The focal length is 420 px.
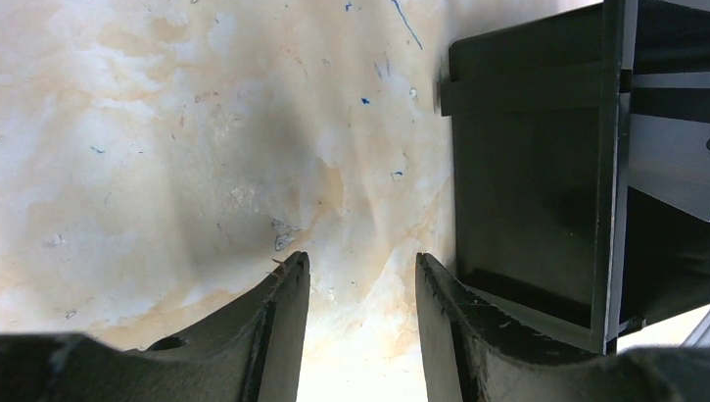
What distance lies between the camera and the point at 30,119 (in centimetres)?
11.2

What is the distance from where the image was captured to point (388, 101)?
176 mm

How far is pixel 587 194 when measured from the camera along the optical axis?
0.478 feet

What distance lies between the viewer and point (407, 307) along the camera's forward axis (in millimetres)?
196

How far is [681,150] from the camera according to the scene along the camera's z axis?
157mm

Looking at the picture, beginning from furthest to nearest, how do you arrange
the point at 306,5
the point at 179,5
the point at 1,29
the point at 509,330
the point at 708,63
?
1. the point at 708,63
2. the point at 306,5
3. the point at 179,5
4. the point at 1,29
5. the point at 509,330

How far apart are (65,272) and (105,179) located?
0.03m

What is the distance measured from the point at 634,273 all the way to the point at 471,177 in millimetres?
123

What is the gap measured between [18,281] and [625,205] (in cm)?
18.5

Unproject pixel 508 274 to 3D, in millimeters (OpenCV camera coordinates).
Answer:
(67, 32, 183)

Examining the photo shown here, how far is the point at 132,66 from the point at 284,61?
0.05 meters

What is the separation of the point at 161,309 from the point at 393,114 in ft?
0.38

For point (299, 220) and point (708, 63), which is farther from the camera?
point (708, 63)

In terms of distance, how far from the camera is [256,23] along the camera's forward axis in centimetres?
14.3

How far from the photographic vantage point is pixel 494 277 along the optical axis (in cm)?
19.0

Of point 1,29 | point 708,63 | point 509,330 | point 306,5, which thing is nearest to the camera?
point 509,330

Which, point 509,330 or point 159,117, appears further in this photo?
point 159,117

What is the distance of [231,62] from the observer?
0.458 feet

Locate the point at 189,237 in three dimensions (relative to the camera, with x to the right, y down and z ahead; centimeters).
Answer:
(-5.4, 1.2, 13.8)

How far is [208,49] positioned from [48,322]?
9.3 cm

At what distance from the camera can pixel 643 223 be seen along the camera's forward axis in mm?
230

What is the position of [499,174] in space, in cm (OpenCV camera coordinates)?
(6.1, -1.1, 17.8)
